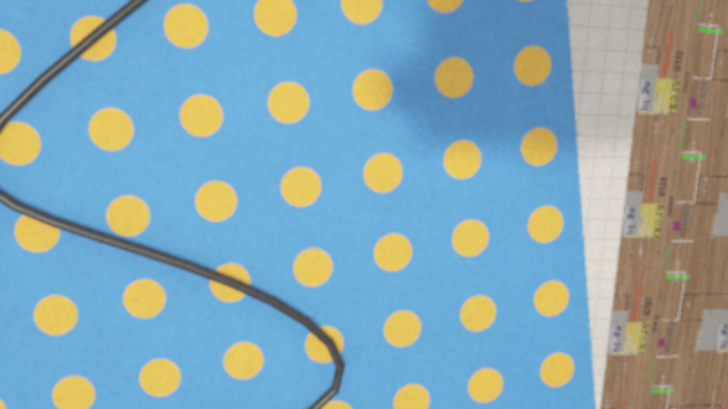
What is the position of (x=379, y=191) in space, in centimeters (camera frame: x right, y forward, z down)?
(0.8, 39.0, -0.7)

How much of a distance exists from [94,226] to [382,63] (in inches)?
6.50

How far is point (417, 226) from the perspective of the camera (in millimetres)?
399

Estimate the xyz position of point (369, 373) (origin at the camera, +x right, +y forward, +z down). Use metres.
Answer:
(0.003, 0.410, 0.092)

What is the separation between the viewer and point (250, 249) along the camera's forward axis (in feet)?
1.25

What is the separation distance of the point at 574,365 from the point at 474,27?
0.665ft

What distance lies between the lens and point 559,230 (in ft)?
1.37

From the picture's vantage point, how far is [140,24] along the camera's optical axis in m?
0.35

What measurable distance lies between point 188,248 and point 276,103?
86 millimetres

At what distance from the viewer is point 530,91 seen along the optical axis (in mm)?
397

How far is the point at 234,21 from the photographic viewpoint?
0.36m

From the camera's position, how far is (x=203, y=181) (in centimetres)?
36.9

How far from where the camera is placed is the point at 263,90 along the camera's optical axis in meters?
0.37

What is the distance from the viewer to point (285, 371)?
399 mm

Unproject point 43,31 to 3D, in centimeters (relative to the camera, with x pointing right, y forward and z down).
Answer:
(-15.0, 33.9, -8.1)
